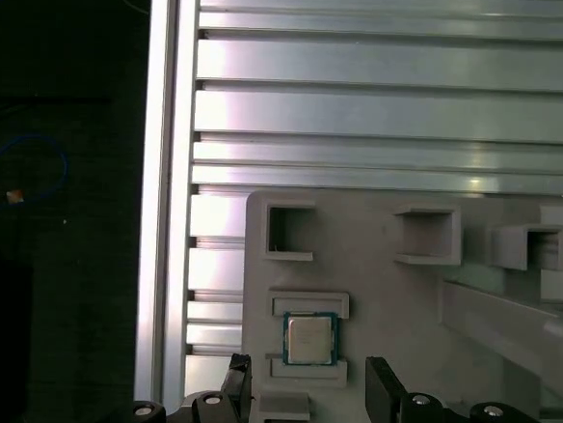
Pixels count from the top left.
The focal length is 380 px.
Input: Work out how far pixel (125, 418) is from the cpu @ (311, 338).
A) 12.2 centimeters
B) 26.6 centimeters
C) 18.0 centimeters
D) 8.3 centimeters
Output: C) 18.0 centimeters
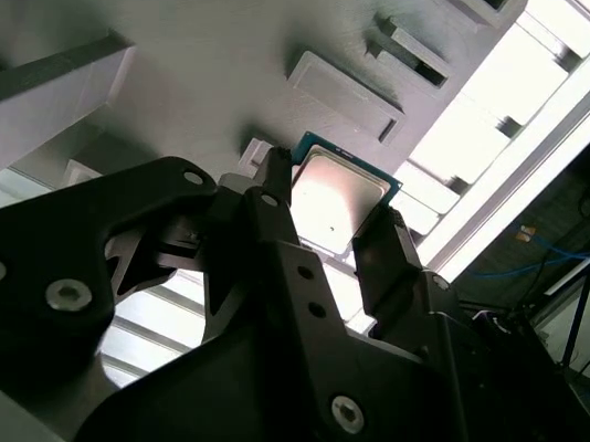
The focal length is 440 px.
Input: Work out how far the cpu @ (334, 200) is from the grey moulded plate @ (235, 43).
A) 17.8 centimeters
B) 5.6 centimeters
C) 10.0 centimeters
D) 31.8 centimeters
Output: C) 10.0 centimeters
